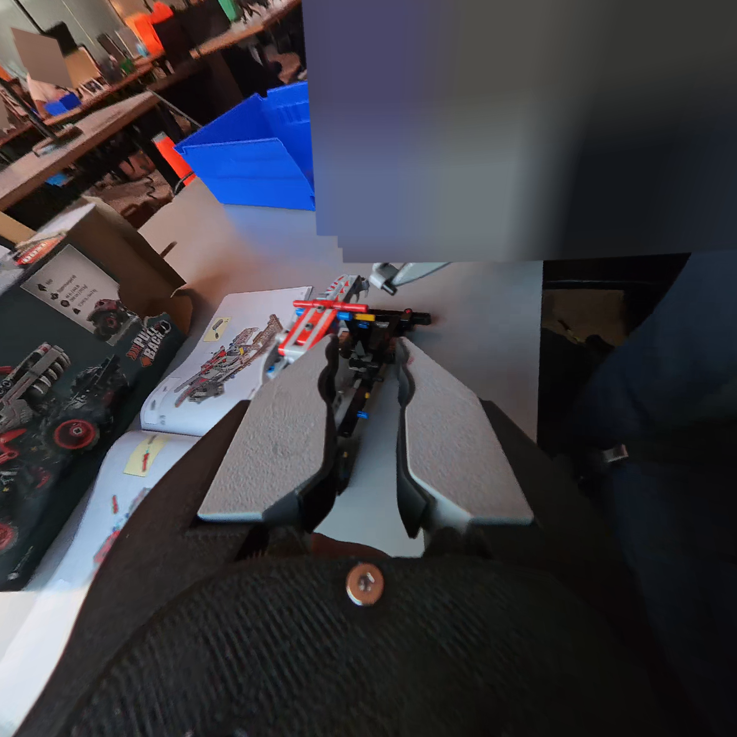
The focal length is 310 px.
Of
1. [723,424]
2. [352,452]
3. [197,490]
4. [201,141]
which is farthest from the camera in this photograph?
[201,141]

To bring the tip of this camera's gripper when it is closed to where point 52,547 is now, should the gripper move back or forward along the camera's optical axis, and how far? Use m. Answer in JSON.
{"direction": "forward", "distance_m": 0.112}

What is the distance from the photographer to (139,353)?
327 mm

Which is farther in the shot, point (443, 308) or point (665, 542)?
point (443, 308)

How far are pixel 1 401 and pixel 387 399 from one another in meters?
0.295

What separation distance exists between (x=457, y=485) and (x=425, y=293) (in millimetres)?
259

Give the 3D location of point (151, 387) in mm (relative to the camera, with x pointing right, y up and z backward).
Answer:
(-240, -21, -341)

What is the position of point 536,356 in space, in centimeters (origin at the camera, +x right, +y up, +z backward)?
(12.7, 0.9, -23.4)

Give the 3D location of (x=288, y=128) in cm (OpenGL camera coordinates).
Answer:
(-15.6, 46.8, -60.4)

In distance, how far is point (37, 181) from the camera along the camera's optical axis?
1.264m

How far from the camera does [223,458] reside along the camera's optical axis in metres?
0.075

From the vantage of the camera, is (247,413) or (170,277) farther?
(170,277)

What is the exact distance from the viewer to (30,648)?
0.720 ft

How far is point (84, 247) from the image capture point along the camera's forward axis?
293 millimetres

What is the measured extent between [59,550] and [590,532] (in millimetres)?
382

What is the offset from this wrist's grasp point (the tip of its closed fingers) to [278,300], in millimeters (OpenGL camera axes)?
(-107, 66, -215)

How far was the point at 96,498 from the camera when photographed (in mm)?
265

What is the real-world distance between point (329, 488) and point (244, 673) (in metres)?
0.037

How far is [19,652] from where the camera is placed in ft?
0.724

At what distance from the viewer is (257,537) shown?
62mm

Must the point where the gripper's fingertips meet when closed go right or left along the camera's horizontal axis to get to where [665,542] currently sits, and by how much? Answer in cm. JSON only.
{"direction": "right", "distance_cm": 15.3}

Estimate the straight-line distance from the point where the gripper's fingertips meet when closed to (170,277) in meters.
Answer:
0.414

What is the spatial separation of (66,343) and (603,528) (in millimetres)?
378

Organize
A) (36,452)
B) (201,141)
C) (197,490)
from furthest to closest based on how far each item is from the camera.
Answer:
(201,141), (36,452), (197,490)

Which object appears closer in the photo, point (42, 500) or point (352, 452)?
point (352, 452)

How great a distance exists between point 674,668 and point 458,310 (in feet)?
0.800

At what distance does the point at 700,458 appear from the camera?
6.09 inches
